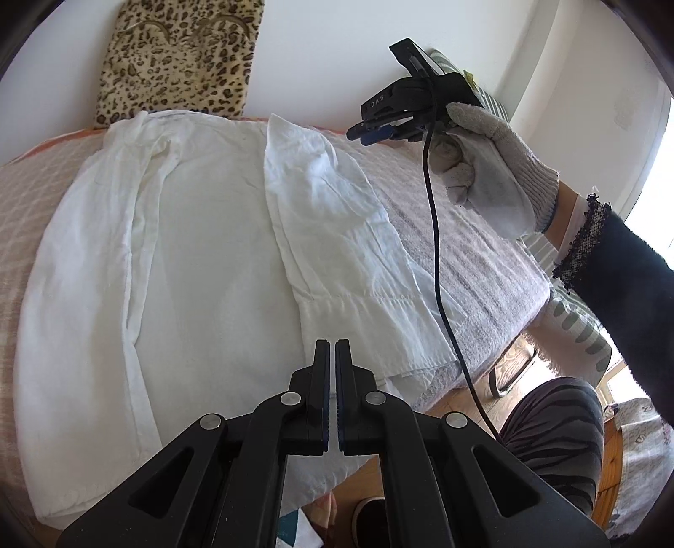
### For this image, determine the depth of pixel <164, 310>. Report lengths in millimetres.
129 millimetres.

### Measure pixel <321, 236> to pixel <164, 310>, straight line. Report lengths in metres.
0.134 metres.

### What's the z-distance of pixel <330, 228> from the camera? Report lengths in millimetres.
224 millimetres.

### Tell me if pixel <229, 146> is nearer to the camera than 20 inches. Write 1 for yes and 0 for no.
1

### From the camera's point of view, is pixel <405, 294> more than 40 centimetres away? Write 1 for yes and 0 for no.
0

